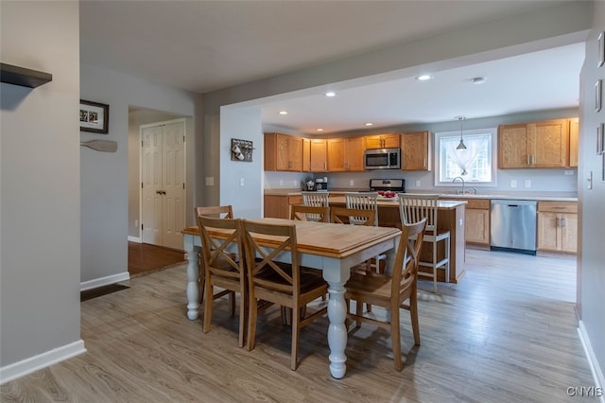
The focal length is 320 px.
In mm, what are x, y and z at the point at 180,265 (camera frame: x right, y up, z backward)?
(-1621, -845, -4301)

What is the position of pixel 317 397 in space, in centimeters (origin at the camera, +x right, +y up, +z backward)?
(8, -101, -167)

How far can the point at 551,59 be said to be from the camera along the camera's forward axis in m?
3.12

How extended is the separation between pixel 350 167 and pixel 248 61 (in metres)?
4.20

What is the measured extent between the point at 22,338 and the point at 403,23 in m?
3.27

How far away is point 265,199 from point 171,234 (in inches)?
79.4

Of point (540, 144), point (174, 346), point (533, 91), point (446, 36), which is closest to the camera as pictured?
point (174, 346)

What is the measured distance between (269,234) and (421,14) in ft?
6.35

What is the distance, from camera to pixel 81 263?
3346 mm

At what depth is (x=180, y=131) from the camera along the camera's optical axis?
189 inches

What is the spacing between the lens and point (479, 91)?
13.7 ft

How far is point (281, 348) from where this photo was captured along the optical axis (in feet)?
7.08

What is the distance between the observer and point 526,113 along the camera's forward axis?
546 centimetres

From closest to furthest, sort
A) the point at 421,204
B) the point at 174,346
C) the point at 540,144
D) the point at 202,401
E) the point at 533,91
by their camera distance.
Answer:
the point at 202,401, the point at 174,346, the point at 421,204, the point at 533,91, the point at 540,144

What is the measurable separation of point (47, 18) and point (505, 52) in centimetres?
315

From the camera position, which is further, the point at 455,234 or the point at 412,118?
the point at 412,118

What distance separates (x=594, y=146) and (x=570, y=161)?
3856mm

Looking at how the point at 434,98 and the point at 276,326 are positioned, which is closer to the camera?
the point at 276,326

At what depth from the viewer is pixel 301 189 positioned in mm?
7605

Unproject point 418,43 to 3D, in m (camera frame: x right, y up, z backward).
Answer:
(1.00, 1.36, -2.80)

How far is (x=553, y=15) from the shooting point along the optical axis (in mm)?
2277

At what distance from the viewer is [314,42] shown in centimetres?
282

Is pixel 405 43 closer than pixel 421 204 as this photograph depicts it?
Yes
